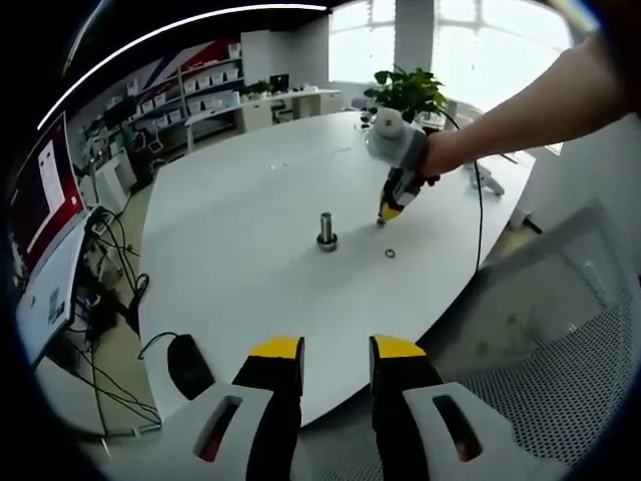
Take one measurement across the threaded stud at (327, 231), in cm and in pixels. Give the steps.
Physical span ≈ 6.8 cm
Edges: (327, 212), (327, 251)
Span in the image = 251 - 212 = 39 px
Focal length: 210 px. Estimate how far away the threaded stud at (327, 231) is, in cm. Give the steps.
Depth = focal length · physical span / span in the image = 210 · 6.8 / 39 = 36.6 cm
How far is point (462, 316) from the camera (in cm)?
27.8
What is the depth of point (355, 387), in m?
0.219
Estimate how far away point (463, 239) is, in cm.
39.3
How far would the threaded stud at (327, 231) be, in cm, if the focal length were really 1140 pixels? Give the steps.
Depth = focal length · physical span / span in the image = 1140 · 6.8 / 39 = 198.8 cm
